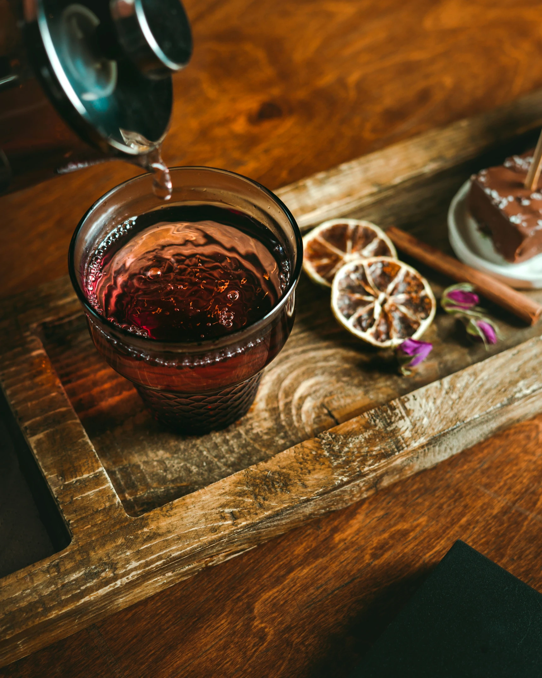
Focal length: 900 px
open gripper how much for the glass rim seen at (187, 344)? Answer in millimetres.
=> 79 mm.
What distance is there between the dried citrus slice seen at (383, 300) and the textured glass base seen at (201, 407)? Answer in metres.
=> 0.105 m.
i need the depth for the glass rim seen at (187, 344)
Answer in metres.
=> 0.303 m.
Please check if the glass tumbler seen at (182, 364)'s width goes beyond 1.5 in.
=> Yes.
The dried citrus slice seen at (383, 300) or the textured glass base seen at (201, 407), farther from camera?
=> The dried citrus slice.
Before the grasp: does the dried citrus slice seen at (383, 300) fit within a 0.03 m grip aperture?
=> No.
